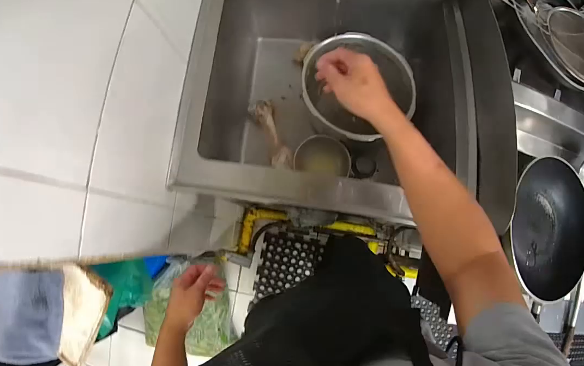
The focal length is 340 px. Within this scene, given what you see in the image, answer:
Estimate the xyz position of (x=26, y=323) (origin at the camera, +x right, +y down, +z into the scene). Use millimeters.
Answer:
(-467, 243, 420)

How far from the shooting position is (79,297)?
0.483m

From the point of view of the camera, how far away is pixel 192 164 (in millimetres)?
633

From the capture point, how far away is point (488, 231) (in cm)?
34.1

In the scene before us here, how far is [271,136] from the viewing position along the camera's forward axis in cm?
94.1

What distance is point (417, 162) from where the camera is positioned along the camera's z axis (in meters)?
0.395

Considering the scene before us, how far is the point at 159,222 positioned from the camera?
23.60 inches

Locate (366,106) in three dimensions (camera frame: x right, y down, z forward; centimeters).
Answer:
(10.0, -10.0, 42.5)

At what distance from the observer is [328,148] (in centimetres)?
94.7

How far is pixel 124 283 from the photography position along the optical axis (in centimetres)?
61.0

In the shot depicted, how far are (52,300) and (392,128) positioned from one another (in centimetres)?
63.3

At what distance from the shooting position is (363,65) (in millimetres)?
426

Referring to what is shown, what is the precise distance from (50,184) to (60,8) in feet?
0.712

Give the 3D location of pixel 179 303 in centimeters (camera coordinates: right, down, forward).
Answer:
(-17.9, 19.5, 49.7)
